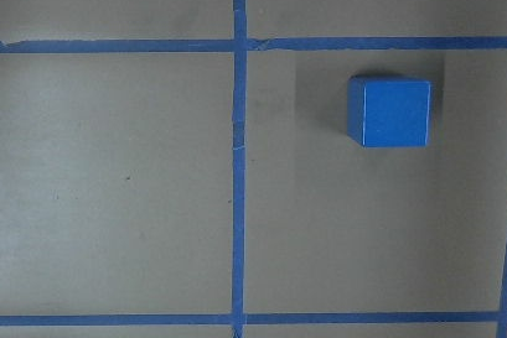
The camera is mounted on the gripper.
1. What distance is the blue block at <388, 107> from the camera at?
42.2 centimetres
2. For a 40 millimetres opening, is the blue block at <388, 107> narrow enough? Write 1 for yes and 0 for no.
0
